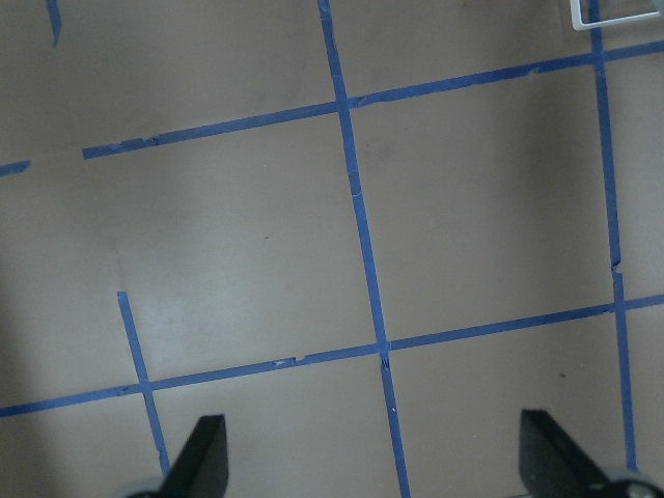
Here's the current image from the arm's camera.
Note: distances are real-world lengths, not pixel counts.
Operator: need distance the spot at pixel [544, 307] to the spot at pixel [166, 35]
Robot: 443 mm
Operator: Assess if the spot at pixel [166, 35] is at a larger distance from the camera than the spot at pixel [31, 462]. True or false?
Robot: false
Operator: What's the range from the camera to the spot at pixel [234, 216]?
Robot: 466 mm
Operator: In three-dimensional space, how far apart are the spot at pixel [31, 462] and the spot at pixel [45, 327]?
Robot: 154 mm
